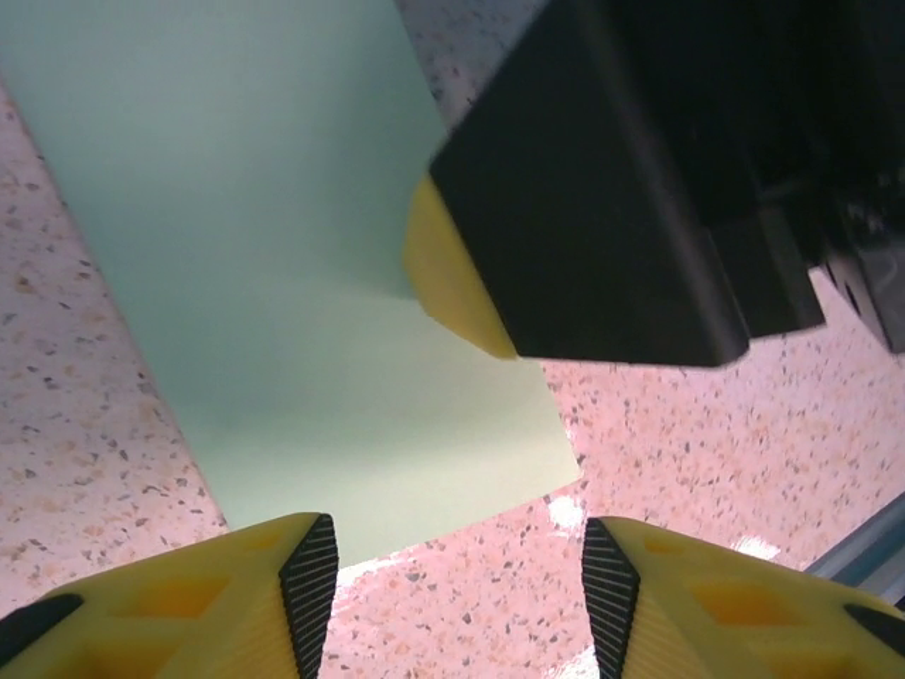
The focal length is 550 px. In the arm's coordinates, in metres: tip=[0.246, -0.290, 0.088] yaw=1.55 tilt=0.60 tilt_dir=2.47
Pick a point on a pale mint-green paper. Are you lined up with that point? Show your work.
Pale mint-green paper: pixel (236, 147)
Spot straight below the gripper: (361, 450)
Error right in the picture: about -0.036 m
Error up in the picture: about 0.086 m
Picture right, in the arm's axes = (cos(yaw), sin(yaw)) = (cos(1.55), sin(1.55)) = (0.021, 1.000)
Picture up, in the arm's axes = (-sin(yaw), cos(yaw)) = (-1.000, 0.021)
Move = error right * picture right + error up * picture up = -0.036 * (0.021, 1.000) + 0.086 * (-1.000, 0.021) = (-0.087, -0.034) m
Target = tip + move = (0.246, -0.290) + (-0.087, -0.034) = (0.159, -0.324) m
Distance to move = sqrt((-0.087)^2 + (-0.034)^2) = 0.093 m
Lined up (within 0.02 m)? 0.093 >= 0.02, so no
